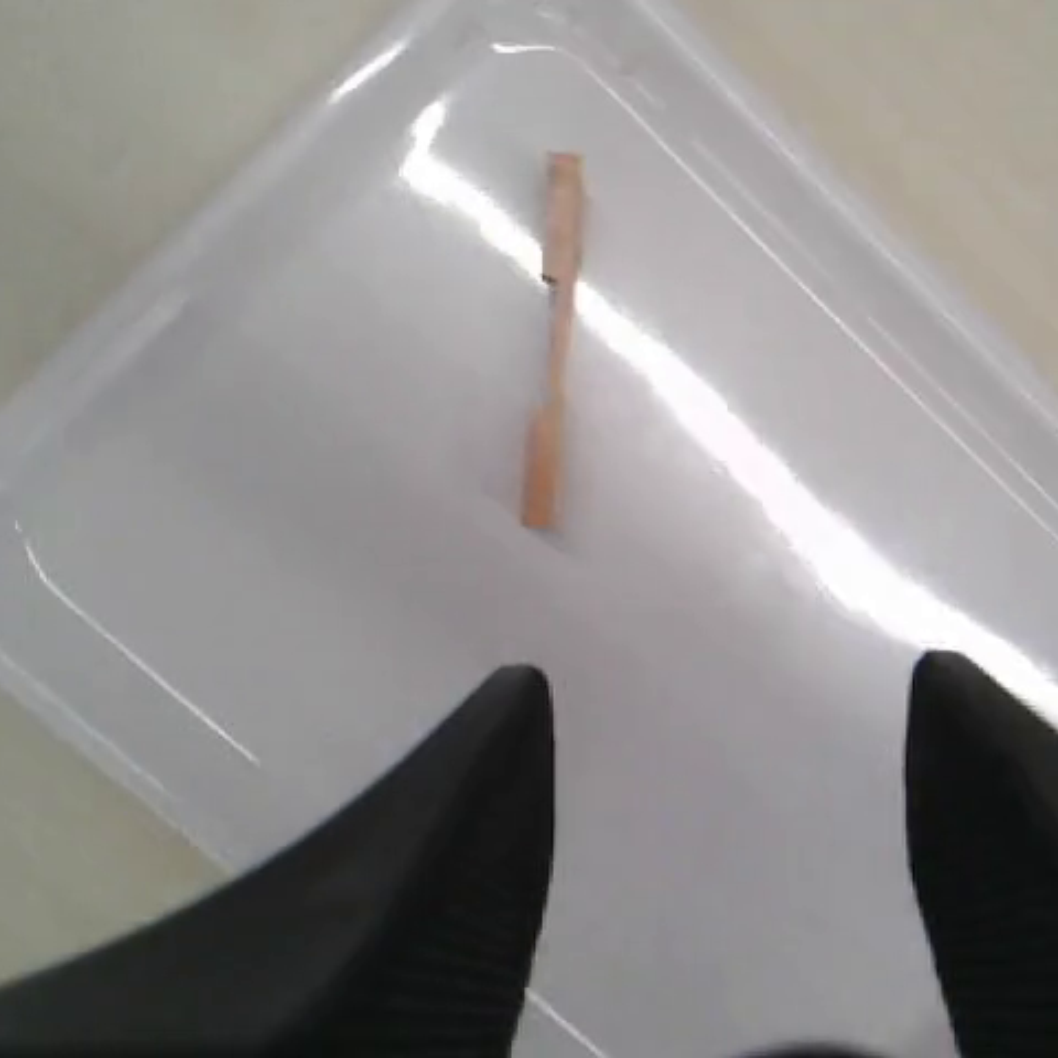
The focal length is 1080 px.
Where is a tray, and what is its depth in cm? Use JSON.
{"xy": [276, 664], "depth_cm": 23.1}
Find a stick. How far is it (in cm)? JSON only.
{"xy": [554, 340], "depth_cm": 23.4}
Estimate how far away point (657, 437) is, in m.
0.24
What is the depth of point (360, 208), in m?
0.23
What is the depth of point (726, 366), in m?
0.24
